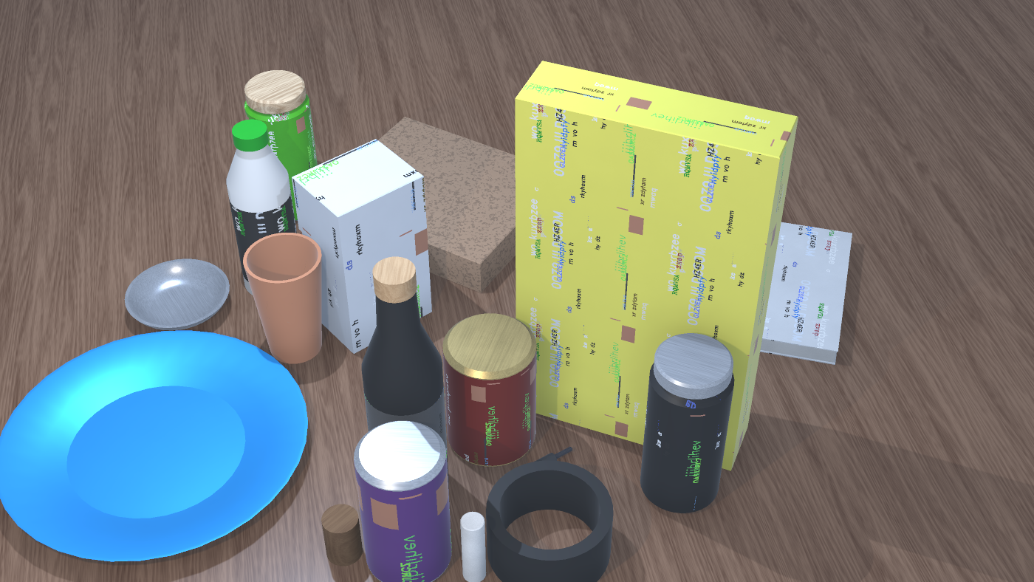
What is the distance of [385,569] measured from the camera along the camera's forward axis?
40.03 inches

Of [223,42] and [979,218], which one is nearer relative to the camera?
[979,218]

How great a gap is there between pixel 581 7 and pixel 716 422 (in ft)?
2.599

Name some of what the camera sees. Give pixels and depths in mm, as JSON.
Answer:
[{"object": "can", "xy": [490, 388], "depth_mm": 1055}]

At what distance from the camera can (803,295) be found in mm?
1251

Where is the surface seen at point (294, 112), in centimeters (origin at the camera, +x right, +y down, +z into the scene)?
(-20.8, -16.7, 127.7)

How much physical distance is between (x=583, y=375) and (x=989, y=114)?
25.77 inches

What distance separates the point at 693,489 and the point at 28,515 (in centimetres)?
51.7

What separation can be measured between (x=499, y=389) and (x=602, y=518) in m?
0.127

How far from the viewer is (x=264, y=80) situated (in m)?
1.286

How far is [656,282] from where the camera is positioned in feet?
3.335

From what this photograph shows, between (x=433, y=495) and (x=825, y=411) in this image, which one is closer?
(x=433, y=495)

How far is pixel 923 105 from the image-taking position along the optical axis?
1507 millimetres

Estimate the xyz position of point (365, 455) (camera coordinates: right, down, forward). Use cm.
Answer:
(-10.8, 11.7, 97.0)

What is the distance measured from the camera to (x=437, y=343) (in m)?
1.230

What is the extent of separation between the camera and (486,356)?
1.061 m

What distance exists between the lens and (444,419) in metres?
1.047

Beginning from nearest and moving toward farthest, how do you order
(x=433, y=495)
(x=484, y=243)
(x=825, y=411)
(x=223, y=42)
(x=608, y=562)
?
(x=433, y=495)
(x=608, y=562)
(x=825, y=411)
(x=484, y=243)
(x=223, y=42)
